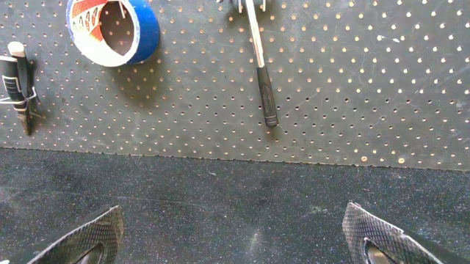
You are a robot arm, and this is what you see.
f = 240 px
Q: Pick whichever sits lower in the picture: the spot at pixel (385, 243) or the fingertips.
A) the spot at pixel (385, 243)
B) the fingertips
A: A
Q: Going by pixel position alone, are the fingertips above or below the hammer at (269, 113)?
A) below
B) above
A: A
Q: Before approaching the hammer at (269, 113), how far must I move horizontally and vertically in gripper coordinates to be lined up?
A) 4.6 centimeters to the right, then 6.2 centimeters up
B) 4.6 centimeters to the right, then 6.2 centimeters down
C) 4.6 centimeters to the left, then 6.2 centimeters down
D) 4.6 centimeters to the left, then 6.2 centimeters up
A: B
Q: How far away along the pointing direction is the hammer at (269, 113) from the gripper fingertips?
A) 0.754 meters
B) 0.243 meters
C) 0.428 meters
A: B
